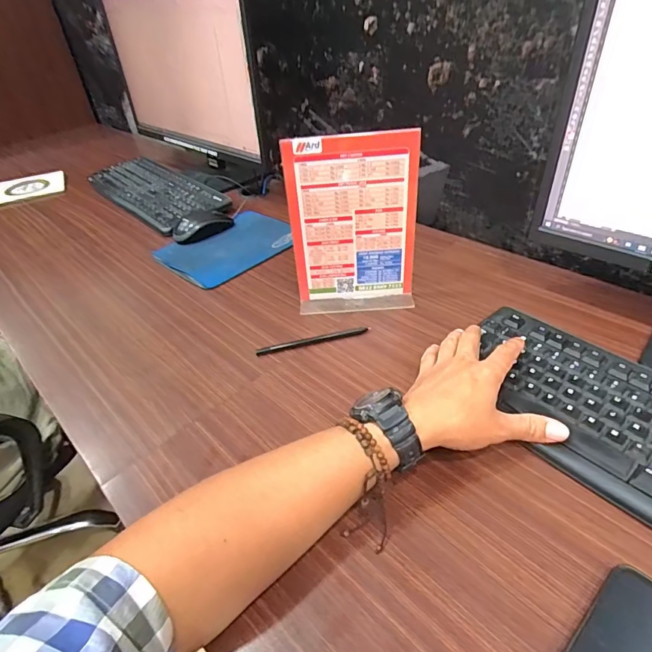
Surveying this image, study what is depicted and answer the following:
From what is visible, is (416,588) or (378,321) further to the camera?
(378,321)

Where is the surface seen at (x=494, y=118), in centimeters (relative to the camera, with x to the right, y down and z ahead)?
(23.5, -28.9, 61.2)

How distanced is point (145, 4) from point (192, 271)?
580 millimetres

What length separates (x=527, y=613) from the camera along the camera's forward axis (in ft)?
0.961

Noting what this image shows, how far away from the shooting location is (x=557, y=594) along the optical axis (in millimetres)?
300

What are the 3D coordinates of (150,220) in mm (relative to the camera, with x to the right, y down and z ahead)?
(-330, -198, 827)

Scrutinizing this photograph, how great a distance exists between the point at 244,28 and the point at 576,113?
0.521 meters

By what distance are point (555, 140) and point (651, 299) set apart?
23.7 cm

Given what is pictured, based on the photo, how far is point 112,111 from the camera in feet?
5.288

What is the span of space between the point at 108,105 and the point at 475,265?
157.8cm

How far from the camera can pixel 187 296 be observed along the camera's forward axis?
2.078 feet

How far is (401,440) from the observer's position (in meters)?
0.330

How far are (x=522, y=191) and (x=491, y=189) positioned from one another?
0.159 ft

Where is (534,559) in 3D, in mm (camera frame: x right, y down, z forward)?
(152, 170, 319)

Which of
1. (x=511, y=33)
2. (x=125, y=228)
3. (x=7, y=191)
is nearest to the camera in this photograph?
(x=511, y=33)

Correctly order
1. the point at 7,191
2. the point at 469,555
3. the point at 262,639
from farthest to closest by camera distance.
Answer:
the point at 7,191, the point at 469,555, the point at 262,639

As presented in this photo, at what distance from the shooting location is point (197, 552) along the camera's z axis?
0.895 ft

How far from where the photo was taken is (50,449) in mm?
867

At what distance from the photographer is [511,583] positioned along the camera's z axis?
0.308 meters

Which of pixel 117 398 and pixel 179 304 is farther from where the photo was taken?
pixel 179 304

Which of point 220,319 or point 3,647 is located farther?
point 220,319

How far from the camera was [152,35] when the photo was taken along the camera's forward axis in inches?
35.38

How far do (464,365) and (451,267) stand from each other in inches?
10.40
